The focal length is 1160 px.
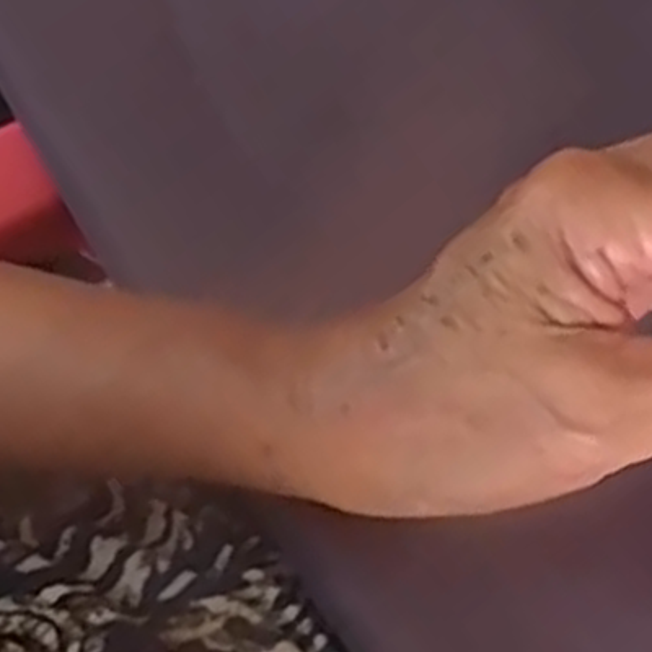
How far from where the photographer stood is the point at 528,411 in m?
0.219

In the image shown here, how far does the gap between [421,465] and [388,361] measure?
0.071 ft

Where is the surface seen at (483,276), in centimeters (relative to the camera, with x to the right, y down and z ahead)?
(3.1, -1.0, 22.6)

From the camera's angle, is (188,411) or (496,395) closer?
(496,395)

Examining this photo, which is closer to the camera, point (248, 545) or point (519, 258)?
point (519, 258)

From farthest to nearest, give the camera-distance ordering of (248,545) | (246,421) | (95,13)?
(95,13), (248,545), (246,421)

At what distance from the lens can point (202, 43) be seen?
0.827 meters

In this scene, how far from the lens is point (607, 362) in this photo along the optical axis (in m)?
0.217

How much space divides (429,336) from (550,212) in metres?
0.034

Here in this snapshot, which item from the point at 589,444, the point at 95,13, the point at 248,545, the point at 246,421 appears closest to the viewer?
the point at 589,444

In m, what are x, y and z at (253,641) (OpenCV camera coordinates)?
(-0.018, 0.081, 0.305)

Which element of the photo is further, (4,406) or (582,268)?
(4,406)

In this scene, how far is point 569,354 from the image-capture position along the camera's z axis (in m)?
0.219

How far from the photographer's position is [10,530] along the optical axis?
327 millimetres

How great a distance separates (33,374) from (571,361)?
4.60 inches

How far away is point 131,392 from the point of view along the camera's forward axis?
0.254m

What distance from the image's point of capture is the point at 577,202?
222mm

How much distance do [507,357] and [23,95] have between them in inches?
26.22

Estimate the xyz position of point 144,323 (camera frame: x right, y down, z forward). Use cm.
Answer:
(-3.9, -0.1, 25.7)

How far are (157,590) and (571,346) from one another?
5.64 inches

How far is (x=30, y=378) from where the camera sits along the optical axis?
0.258 m

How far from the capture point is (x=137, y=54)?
0.812 metres
